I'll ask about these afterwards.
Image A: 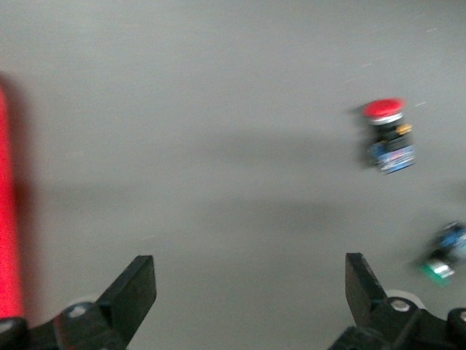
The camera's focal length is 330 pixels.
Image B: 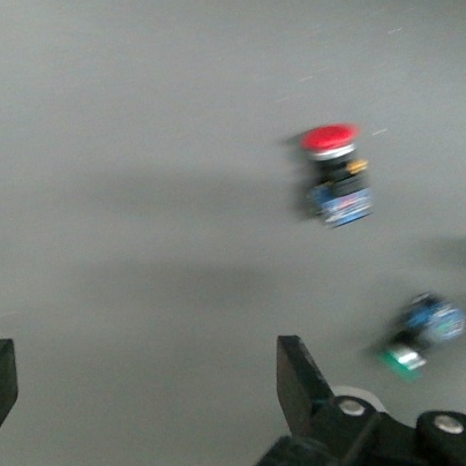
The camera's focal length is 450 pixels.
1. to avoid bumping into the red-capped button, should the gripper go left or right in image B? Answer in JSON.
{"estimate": "left"}
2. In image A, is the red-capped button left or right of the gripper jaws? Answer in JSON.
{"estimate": "right"}
